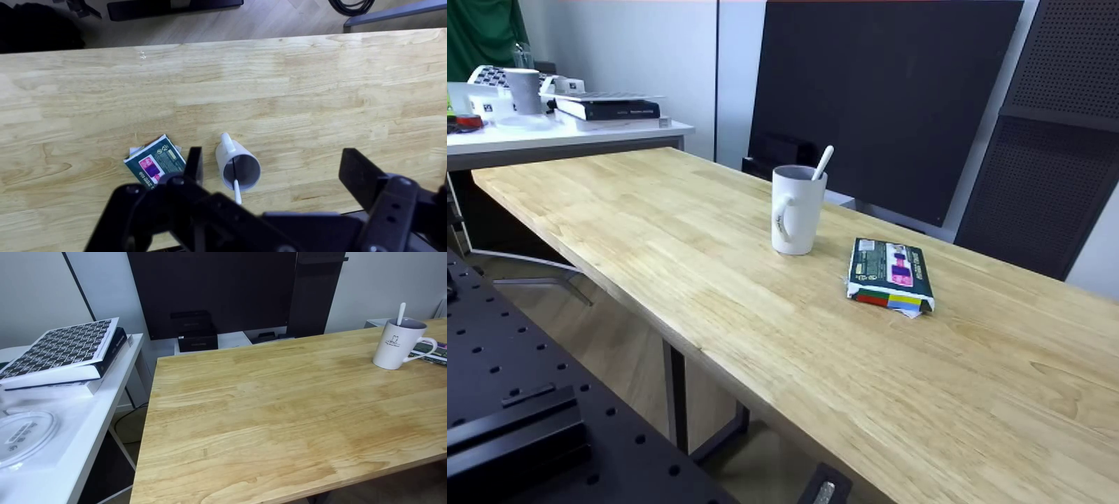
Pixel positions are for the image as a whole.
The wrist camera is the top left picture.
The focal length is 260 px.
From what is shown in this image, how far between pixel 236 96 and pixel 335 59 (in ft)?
0.886

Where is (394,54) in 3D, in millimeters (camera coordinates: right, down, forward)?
(448, -191, 676)

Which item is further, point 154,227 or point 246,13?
point 246,13

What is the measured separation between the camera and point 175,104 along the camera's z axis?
593mm

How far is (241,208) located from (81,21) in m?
1.363

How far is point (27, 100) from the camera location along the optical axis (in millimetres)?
532

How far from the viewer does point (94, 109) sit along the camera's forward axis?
56.2 centimetres

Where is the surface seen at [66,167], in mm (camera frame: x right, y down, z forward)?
(-358, 91, 580)

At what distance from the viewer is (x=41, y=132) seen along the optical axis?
0.552m

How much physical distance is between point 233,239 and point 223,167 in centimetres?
44.6

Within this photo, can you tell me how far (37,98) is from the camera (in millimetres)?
535

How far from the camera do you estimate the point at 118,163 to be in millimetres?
601

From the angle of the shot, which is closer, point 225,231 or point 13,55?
point 225,231

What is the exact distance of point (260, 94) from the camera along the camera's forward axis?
629 mm

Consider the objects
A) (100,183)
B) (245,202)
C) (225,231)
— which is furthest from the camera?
(245,202)

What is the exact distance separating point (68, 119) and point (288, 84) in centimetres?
51.1

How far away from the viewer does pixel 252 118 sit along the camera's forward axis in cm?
64.0
